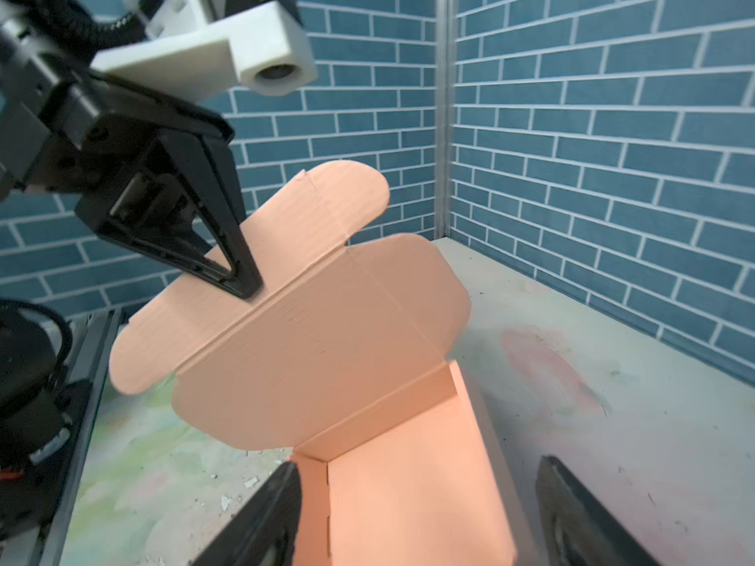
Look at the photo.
### L/R offset to the peach paper box at (x=314, y=367) from the tips, in centimeters? Answer in a sentence.
It's 6.0 cm to the left.

### What is the forward (approach-axis) distance from the jaw tips to the peach paper box at (x=314, y=367), in centimeters? Tell me briefly.
Roughly 10.6 cm.

